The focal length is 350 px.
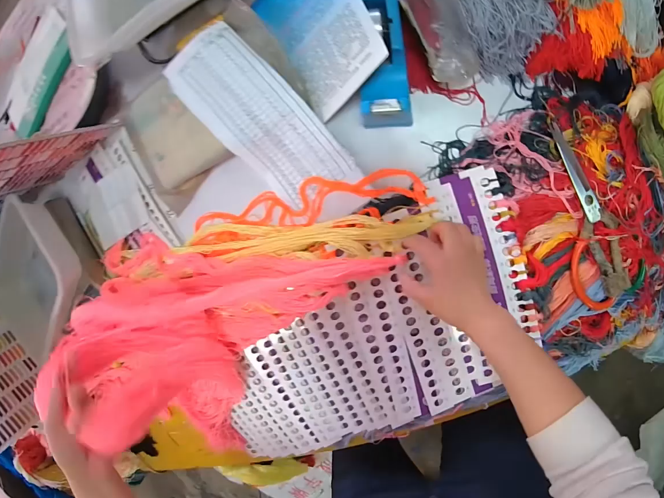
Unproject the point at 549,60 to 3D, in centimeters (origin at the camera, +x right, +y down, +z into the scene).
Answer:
(24.0, -21.8, 30.1)

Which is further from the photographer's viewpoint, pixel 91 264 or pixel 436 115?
pixel 91 264

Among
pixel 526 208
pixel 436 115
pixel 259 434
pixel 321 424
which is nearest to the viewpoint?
pixel 526 208

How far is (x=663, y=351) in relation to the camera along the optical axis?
332mm

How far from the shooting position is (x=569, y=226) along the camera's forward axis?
1.110ft

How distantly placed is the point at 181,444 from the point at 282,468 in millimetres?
565

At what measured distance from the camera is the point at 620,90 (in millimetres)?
286

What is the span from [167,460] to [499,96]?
898mm

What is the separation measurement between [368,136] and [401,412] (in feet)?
1.093

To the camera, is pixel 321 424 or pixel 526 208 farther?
pixel 321 424

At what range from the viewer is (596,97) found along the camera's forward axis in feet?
1.044

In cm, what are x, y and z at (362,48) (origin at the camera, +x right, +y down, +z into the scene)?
(2.8, -19.9, 30.9)

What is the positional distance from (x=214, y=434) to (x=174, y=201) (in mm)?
387

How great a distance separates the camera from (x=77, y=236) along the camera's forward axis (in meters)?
0.501

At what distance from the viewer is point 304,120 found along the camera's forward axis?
0.391 meters

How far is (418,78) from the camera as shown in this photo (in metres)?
0.374

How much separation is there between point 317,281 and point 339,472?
1.294ft

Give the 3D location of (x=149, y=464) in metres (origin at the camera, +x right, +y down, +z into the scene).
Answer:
(-0.442, 0.500, 0.638)

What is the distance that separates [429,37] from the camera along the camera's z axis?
0.331 m

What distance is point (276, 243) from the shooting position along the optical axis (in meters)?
0.440

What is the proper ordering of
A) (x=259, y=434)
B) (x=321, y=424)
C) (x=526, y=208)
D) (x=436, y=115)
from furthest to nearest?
(x=259, y=434), (x=321, y=424), (x=436, y=115), (x=526, y=208)

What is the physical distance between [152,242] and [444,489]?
543mm
